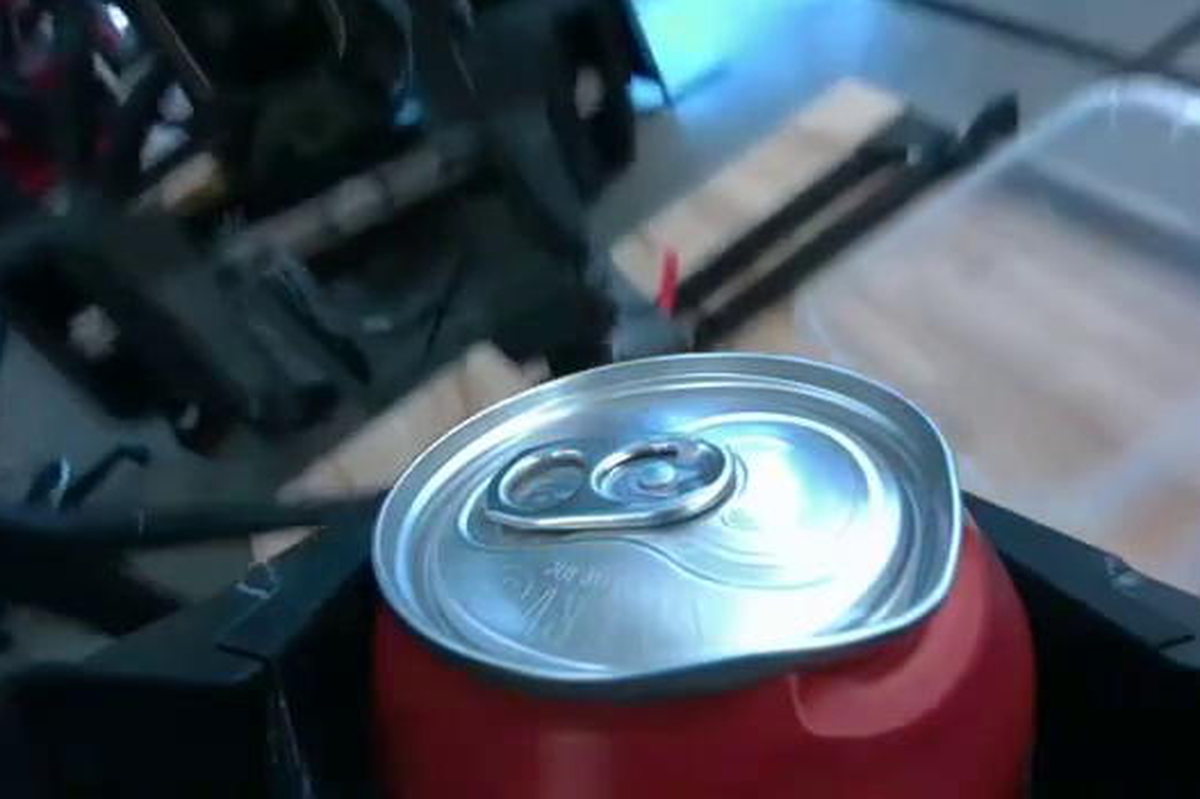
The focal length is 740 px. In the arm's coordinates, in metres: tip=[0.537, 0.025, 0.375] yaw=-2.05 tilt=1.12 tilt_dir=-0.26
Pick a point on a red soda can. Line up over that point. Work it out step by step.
Red soda can: pixel (668, 547)
Going straight down, the gripper lands at: (681, 513)
Error right in the picture ~ 0.006 m
Error up in the picture ~ -0.020 m
Picture right, in the arm's axes = (cos(yaw), sin(yaw)) = (cos(-2.05), sin(-2.05)) = (-0.461, -0.887)
Picture up, in the arm's axes = (-sin(yaw), cos(yaw)) = (0.887, -0.461)
Move = error right * picture right + error up * picture up = 0.006 * (-0.461, -0.887) + (-0.020) * (0.887, -0.461) = (-0.021, 0.004) m
Goal = tip + move = (0.537, 0.025) + (-0.021, 0.004) = (0.516, 0.029) m
Length of the move = sqrt((-0.021)**2 + 0.004**2) = 0.021 m
Lined up to begin with (within 0.02 m)? 0.021 >= 0.02, so no
